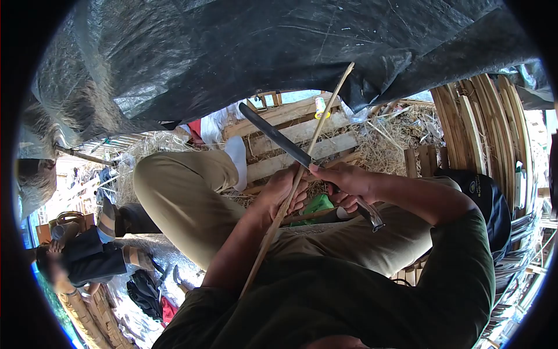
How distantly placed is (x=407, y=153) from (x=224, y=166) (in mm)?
721

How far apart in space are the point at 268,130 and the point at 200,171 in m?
0.24

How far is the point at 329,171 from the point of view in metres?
0.32

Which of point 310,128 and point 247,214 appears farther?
point 310,128

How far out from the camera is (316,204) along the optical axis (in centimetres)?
106.2

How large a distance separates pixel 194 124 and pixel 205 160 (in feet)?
1.09

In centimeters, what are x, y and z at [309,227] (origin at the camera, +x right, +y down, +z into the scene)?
(6.4, 19.1, 60.6)

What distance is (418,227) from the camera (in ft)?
1.09

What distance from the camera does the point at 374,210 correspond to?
325mm

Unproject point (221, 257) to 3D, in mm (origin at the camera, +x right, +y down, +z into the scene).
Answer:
(-148, 182, 331)

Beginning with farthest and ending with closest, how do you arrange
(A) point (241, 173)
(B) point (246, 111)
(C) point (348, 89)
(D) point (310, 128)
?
(D) point (310, 128) → (A) point (241, 173) → (C) point (348, 89) → (B) point (246, 111)

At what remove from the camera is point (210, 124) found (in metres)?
0.76

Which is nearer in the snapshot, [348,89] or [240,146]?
[348,89]

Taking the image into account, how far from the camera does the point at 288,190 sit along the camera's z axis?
1.099 feet

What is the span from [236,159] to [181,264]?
52.5cm

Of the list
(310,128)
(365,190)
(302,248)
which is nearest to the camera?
(365,190)

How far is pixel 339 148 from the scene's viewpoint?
83.4 cm

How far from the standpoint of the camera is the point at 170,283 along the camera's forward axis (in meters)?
0.55

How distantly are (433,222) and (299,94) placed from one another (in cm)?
134.6

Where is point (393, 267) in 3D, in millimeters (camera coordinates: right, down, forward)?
(255, 237, 346)

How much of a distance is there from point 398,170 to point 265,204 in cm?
113.7

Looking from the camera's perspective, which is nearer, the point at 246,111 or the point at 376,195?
the point at 376,195

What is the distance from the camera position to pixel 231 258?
331mm
